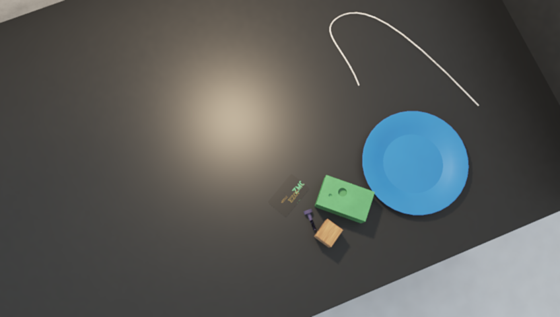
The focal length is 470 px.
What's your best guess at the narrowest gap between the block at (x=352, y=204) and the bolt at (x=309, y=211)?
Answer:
approx. 9 mm
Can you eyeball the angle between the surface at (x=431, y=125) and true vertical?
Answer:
approx. 67 deg
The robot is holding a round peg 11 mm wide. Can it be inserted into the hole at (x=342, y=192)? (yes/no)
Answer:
yes
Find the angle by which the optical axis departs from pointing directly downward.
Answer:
approx. 12 deg
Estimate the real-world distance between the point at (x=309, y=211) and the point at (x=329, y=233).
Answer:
approx. 72 mm
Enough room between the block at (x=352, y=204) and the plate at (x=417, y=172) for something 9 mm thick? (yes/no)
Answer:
no
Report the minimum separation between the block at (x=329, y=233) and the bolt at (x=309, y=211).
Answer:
approx. 5 mm
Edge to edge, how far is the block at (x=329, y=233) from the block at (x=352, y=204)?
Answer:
approx. 21 mm
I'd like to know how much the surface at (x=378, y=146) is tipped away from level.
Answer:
approx. 21 deg
